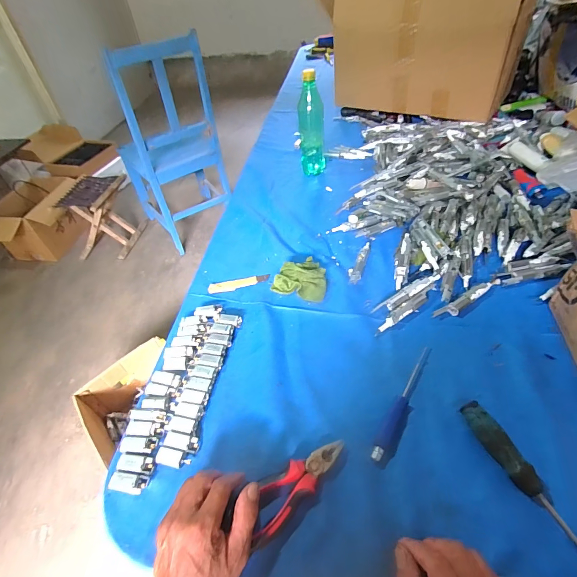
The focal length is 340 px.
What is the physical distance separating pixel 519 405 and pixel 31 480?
1338 mm

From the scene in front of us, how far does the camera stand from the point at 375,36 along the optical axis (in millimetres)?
940

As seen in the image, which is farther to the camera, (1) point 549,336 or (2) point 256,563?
(1) point 549,336

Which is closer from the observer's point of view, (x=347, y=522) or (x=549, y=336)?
(x=347, y=522)

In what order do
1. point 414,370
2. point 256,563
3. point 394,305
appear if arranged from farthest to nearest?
point 394,305, point 414,370, point 256,563

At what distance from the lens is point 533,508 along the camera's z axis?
36.2 cm

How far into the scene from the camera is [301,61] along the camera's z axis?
169.5 centimetres

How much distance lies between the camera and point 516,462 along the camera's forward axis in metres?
0.38

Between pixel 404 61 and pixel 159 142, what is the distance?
95.4 cm

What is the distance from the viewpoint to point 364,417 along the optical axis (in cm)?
45.0

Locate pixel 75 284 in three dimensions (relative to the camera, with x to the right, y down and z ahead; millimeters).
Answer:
(-1037, -21, 1655)

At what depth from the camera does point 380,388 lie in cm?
46.9

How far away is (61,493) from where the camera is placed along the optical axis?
1.02 metres

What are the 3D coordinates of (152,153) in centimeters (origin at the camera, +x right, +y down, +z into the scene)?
(-57.0, -56.6, 142.3)

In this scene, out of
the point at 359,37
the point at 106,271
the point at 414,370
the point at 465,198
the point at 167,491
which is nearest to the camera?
the point at 167,491

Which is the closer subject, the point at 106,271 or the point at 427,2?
the point at 427,2

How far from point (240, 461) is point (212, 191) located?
5.658 feet

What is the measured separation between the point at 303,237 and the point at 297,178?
0.819 ft

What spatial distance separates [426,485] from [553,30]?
1166 mm

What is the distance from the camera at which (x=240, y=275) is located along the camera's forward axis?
0.67 metres

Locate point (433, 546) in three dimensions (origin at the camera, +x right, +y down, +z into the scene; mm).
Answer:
(138, 245, 323)

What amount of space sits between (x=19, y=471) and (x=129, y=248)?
40.51 inches

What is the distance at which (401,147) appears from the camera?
0.87 metres
